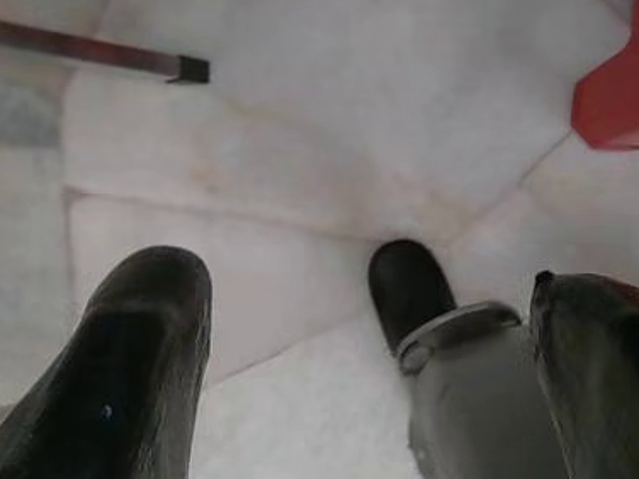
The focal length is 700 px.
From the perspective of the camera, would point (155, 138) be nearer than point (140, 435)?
No

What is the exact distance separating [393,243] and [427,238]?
0.115 ft

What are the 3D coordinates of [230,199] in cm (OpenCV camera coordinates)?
(-8.3, -3.8, 64.5)

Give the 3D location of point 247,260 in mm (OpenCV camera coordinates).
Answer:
(-67, 19, 648)

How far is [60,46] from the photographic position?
20.23 inches

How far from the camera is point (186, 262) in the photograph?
96 mm

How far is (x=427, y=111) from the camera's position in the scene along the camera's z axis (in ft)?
2.07

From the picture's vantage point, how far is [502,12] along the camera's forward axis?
2.040ft

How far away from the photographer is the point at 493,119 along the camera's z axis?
2.062ft

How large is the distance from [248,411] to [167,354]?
60.4cm

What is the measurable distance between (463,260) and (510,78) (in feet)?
0.56

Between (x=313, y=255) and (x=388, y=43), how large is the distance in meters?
0.21

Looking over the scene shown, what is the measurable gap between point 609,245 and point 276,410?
1.124 feet

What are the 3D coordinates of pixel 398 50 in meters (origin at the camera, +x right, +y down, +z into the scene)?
(0.073, -0.175, 0.629)

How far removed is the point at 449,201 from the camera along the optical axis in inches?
25.03

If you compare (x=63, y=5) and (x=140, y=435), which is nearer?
(x=140, y=435)

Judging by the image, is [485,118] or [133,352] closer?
[133,352]

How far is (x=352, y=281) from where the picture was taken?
2.115 feet

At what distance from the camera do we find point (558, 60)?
622mm

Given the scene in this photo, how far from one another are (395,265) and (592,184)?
19.6cm

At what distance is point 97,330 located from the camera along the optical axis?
0.236 ft
